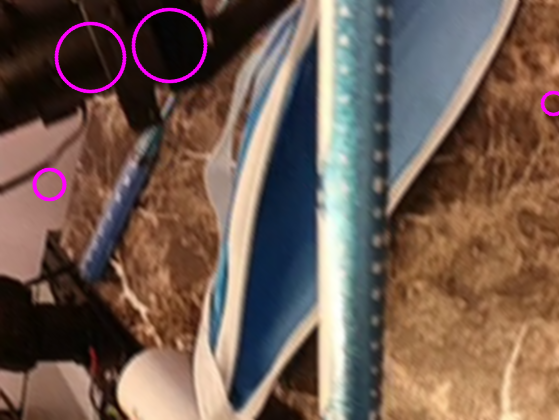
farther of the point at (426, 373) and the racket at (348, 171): the point at (426, 373)
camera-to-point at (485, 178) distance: 29.9 centimeters
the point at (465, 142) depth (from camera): 31.2 centimeters
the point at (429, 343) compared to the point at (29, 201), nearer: the point at (429, 343)
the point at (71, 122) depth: 77.2 centimeters
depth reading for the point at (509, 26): 29.9 centimeters
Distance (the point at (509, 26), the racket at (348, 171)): 28.2 centimeters
